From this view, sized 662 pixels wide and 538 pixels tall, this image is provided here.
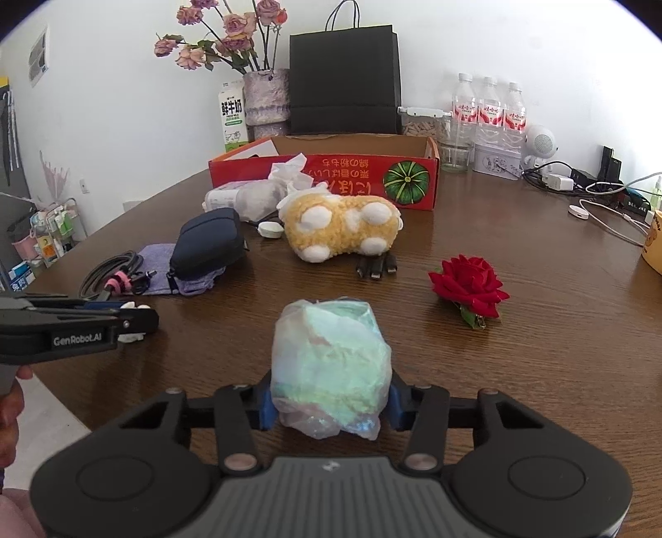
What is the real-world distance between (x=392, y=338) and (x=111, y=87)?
1486 mm

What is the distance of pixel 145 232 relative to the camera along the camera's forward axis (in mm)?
396

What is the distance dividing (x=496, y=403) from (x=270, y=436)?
11.6 centimetres

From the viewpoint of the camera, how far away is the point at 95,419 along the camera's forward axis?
5.89 inches

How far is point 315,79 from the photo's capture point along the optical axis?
22.84 inches

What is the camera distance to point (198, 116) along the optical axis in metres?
0.825

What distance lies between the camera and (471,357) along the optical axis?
0.184m

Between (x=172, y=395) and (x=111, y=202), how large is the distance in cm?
163.6

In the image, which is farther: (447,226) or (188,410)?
(447,226)

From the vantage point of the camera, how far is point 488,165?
1.808ft

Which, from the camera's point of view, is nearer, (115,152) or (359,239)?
(359,239)

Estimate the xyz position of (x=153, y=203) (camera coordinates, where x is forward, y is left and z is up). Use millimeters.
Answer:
(522, 360, 194)

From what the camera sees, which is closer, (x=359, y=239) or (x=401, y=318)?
(x=401, y=318)

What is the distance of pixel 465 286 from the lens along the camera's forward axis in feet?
0.658

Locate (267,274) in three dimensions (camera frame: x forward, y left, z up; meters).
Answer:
(0.274, 0.058, 0.023)

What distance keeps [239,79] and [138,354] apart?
0.807 meters

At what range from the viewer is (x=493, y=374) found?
171mm
